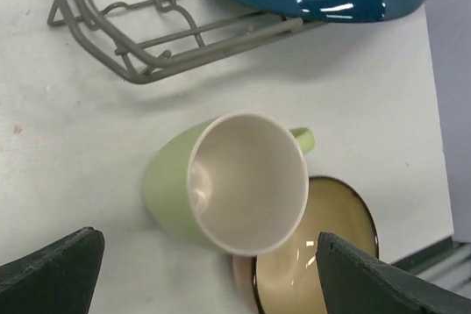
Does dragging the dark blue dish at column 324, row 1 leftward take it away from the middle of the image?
No
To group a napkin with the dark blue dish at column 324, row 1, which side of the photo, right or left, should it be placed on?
Right
